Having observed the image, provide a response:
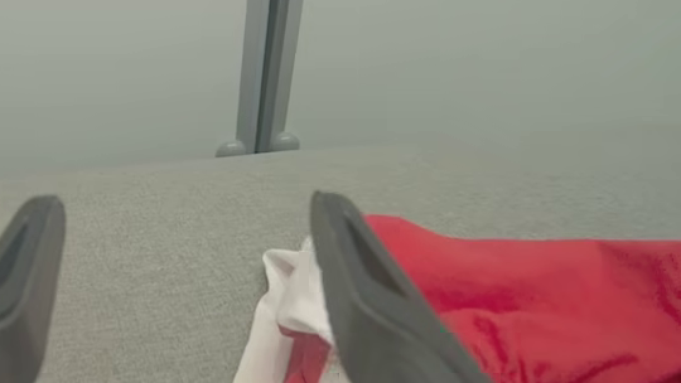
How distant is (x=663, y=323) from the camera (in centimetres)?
27.6

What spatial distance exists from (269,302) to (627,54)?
856 millimetres

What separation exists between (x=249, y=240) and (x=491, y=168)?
0.213 metres

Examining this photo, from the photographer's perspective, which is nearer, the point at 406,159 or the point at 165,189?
the point at 165,189

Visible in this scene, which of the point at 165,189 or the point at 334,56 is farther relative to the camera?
the point at 334,56

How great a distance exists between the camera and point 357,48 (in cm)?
77.5

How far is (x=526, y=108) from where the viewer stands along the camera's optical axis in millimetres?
949

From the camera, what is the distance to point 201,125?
0.716 meters

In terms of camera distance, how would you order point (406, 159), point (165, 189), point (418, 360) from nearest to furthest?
point (418, 360) → point (165, 189) → point (406, 159)

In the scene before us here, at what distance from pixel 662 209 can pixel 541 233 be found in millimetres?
109

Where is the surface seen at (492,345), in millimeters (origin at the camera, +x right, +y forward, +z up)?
(56, 255, -59)

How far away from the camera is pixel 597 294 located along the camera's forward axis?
0.287 meters

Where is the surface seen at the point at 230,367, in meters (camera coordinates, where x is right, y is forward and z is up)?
(-0.045, 0.254, -0.073)

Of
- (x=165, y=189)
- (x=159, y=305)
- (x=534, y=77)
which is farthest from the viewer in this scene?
(x=534, y=77)

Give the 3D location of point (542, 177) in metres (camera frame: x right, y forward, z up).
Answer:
(0.139, 0.476, 0.011)

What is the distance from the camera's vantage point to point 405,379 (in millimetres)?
75

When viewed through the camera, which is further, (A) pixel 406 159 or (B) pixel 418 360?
(A) pixel 406 159

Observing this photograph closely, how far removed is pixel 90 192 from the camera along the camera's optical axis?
1.207ft

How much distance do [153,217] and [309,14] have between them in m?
0.444

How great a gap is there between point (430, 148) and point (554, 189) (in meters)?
0.094

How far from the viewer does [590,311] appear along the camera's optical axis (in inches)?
10.96

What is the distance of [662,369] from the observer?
0.251 meters

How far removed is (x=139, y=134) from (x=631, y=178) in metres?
0.472
